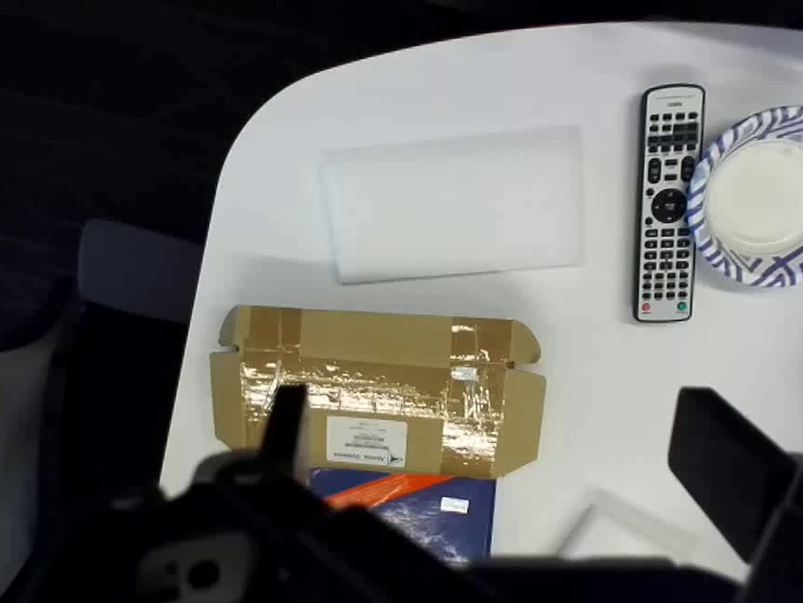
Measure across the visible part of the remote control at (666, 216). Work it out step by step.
True span: about 20.3 cm
Opposite edges: (661, 321), (673, 85)
Apparent span = sqrt((673 - 661)^2 + (321 - 85)^2) = 236 px
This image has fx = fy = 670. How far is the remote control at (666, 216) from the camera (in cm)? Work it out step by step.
Distance = focal length * true span / apparent span = 670 * 20.3 / 236 = 57.6 cm
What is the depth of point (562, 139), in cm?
60.2
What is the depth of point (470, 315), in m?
0.649
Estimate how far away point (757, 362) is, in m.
0.633
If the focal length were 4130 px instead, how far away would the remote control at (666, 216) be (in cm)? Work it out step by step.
Distance = focal length * true span / apparent span = 4130 * 20.3 / 236 = 355.2 cm
